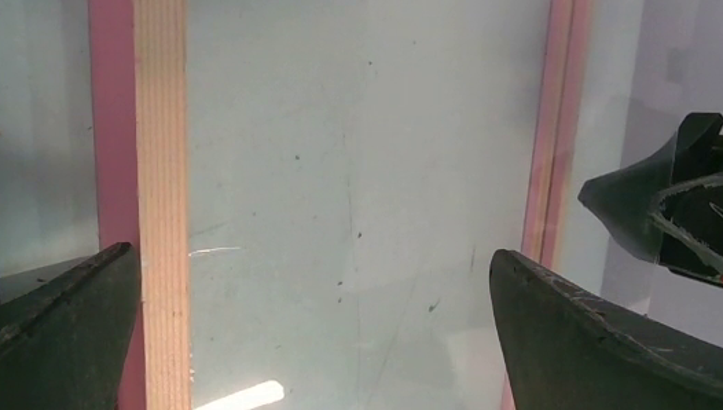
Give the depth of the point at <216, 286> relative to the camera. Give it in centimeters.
I'd say 19.5 centimeters.

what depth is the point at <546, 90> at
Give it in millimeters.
It's about 394 millimeters away.

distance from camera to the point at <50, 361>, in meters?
The camera is 0.092 meters from the point at <50, 361>.

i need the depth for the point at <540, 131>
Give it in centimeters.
It's roughly 40.1 centimeters from the lens.

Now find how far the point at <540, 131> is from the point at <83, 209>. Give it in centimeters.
Somewhere around 31.9 centimeters.

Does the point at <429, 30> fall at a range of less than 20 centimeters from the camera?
nope

